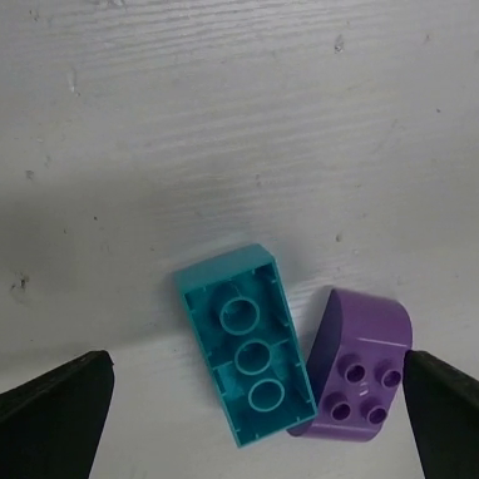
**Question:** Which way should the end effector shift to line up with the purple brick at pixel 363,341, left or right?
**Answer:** right

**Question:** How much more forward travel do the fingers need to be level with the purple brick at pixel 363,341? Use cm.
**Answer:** 2.2

